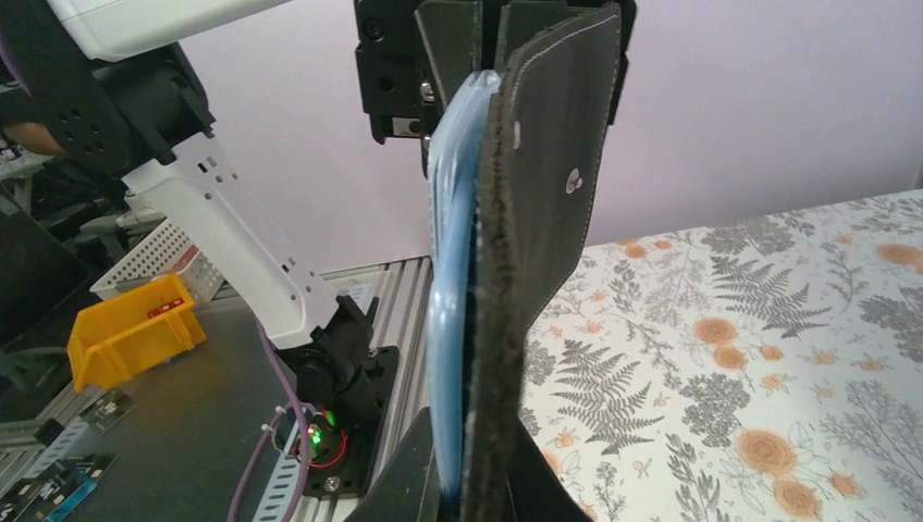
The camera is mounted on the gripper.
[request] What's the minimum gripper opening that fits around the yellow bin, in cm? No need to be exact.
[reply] 18
